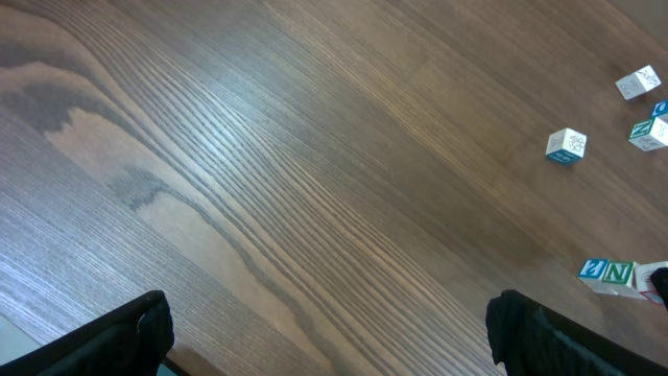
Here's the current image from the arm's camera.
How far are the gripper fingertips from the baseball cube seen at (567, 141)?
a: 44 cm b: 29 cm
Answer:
a
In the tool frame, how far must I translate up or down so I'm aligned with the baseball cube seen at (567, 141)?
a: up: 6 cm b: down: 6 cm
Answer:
b
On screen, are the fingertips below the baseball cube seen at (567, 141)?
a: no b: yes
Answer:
b
